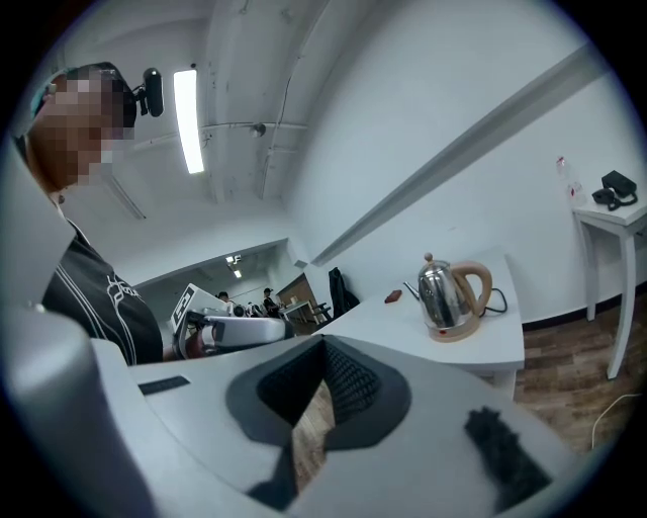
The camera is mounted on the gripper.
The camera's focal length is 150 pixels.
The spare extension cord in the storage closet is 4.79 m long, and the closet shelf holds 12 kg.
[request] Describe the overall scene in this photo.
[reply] A wide fisheye view shows a white-walled room with a bright ceiling light and part of a robot or gripper filling the foreground. A silver kettle with a tan handle and base stands on a white table, and a smaller white table with a black item on it is at the right. At the left, a person in a dark top with white stripes has their face pixelated, and a further area with people is visible in the background.
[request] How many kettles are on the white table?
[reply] There is one kettle on the table.
[request] How far away does the spot at (204,278) sit from the point where this was shot in metres?
[reply] 4.69
[request] quick q: the spot at (275,175) under 4m from the cam? Reply YES or NO.
[reply] YES
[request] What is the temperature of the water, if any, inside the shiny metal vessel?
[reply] The photo can't show what's inside the vessel or how hot it is, so I can't tell.
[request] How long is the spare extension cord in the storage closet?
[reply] 4.79 m
[request] How far does the camera sit from the kettle located at (445,294) in metres?
[reply] 0.31
